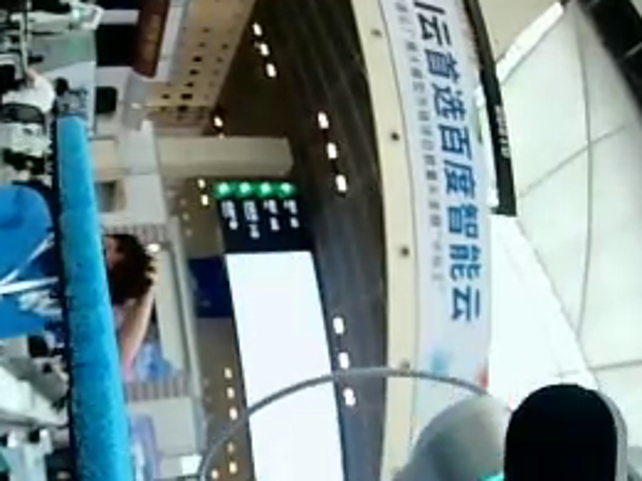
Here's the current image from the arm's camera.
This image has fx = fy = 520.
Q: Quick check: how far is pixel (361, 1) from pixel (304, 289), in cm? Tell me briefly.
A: It's about 374 cm.
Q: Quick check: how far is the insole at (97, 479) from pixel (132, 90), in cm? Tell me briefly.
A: It's about 829 cm.
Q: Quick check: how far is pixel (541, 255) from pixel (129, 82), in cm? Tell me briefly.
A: It's about 617 cm.
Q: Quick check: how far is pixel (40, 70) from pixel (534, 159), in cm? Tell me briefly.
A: It's about 580 cm.
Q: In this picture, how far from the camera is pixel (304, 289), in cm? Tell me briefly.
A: It's about 682 cm away.
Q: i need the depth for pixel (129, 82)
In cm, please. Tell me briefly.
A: The camera is 752 cm from pixel (129, 82).
